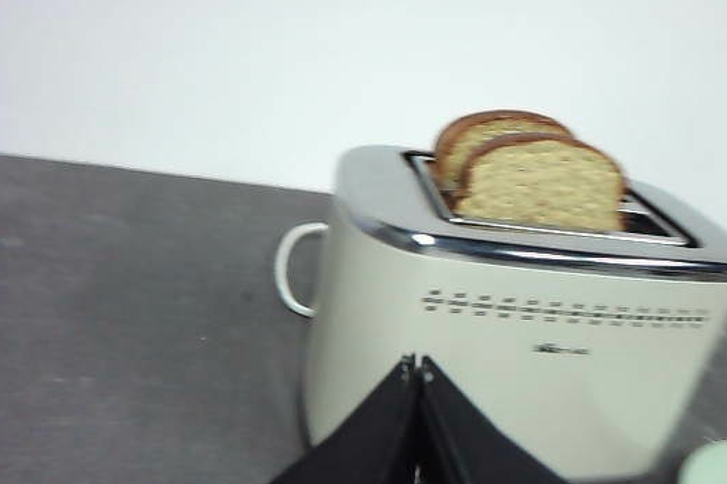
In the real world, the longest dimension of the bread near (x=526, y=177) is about 9.6 cm.
